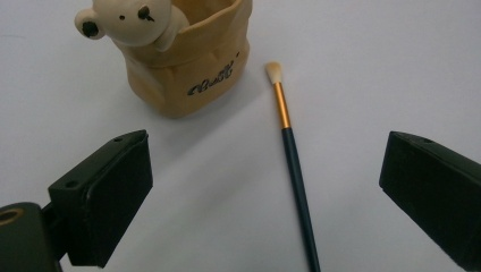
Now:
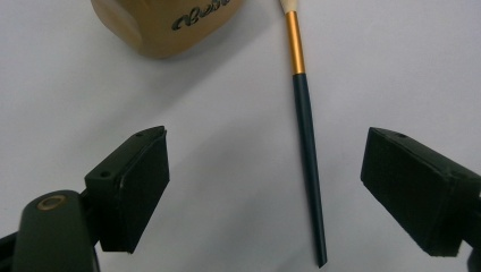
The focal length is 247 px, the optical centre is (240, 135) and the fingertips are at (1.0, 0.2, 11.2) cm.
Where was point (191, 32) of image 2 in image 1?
[201, 97]
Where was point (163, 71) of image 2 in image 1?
[176, 128]
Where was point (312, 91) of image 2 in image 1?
[298, 142]
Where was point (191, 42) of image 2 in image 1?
[200, 105]
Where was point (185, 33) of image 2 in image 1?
[197, 98]
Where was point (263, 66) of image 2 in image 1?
[257, 123]
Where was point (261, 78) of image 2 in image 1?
[256, 132]
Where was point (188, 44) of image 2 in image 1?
[198, 107]
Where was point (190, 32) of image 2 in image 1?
[200, 97]
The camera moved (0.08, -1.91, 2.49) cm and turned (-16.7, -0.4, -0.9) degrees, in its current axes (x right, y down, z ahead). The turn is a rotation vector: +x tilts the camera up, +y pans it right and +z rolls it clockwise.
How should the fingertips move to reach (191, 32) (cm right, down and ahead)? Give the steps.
Match in image 1: (201, 97)
Lens distortion: small
Without the rotation = (201, 97) rotated by (16.7, 0.4, 0.9) degrees = (200, 17)
Disparity in y = 17 - 32 = -15 px
Pixels from centre = 17 - 135 = -118 px
Depth = (focal length * move down - pixels from centre * move ahead) / disparity = (247 * (-1.91) - (-118) * 2.49) / (-15) = (-471.77 - (-293.82)) / (-15) = -177.95 / (-15) = 11.9 cm
Right of the camera = (x - centre x) * depth / focal length = (191 - 240) * 11.9 / 247 = -2.4 cm
Down from the camera = (y - centre y) * depth / focal length = (32 - 135) * 11.9 / 247 = -5.0 cm
From the fingertips = (right, down, depth) - fingertips = (-2.4, -5.0, 11.9) - (1.0, 0.2, 11.2) = (-3.4, -5.2, 0.7) cm
Is that point where the fingertips would close? no
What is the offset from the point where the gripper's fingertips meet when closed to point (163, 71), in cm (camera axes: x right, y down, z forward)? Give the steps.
Match in image 1: (176, 128)
Lens distortion: small
Without the rotation = (176, 128) rotated by (16.7, 0.4, 0.9) degrees = (175, 52)
Disparity in y = 52 - 71 = -19 px
Pixels from centre = 52 - 135 = -83 px
Depth = (focal length * move down - pixels from centre * move ahead) / disparity = (247 * (-1.91) - (-83) * 2.49) / (-19) = (-471.77 - (-206.67)) / (-19) = -265.1 / (-19) = 14.0 cm
Right of the camera = (x - centre x) * depth / focal length = (163 - 240) * 14.0 / 247 = -4.4 cm
Down from the camera = (y - centre y) * depth / focal length = (71 - 135) * 14.0 / 247 = -3.6 cm
From the fingertips = (right, down, depth) - fingertips = (-4.4, -3.6, 14.0) - (1.0, 0.2, 11.2) = (-5.4, -3.8, 2.8) cm
Is that point where the fingertips would close? no
